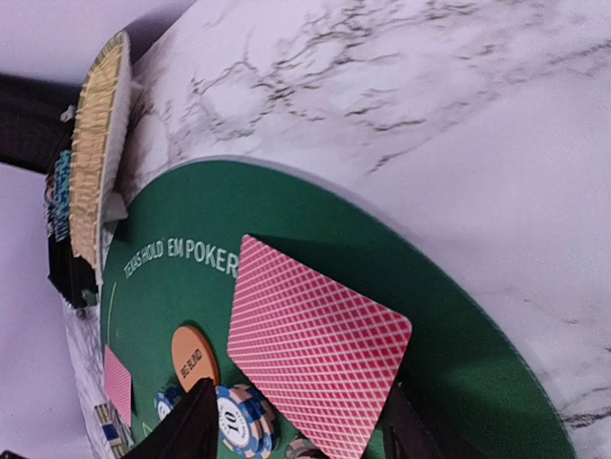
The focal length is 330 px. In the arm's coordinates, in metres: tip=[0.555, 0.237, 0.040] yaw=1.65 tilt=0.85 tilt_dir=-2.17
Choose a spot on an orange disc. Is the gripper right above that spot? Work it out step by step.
Orange disc: at (194, 359)
Going straight down, the gripper lands at: (329, 379)
Error right in the image: about -0.099 m
Error up in the image: about -0.020 m, ignoring height (the point only appears above the landing spot because of the viewpoint)
Image right, in the arm's axes = (cos(yaw), sin(yaw)) = (cos(1.65), sin(1.65)) = (-0.079, 0.997)
Image up, in the arm's axes = (-sin(yaw), cos(yaw)) = (-0.997, -0.079)
Move = error right * image right + error up * image up = -0.099 * (-0.079, 0.997) + (-0.020) * (-0.997, -0.079) = (0.028, -0.097) m
New position = tip + move = (0.555, 0.237) + (0.028, -0.097) = (0.583, 0.140) m
Distance to move = sqrt(0.028^2 + (-0.097)^2) = 0.101 m
Lined up (within 0.02 m)? 0.101 >= 0.02, so no
